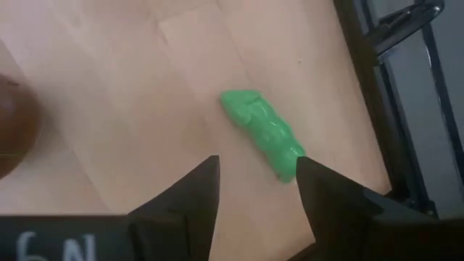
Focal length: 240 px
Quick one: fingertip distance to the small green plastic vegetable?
About 6.4 centimetres from the small green plastic vegetable.
